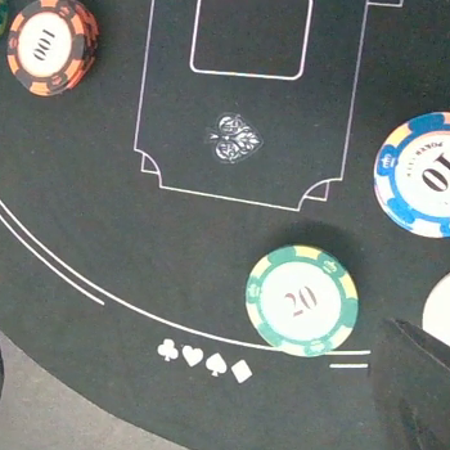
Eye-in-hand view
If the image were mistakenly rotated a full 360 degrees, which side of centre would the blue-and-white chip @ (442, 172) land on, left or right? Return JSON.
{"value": "right"}
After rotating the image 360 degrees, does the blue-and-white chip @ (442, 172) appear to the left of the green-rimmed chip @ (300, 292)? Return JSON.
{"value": "no"}
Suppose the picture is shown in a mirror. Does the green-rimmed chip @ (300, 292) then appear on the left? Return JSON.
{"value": "yes"}
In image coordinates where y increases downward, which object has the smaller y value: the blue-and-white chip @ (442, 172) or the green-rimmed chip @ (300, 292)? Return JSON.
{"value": "the blue-and-white chip"}
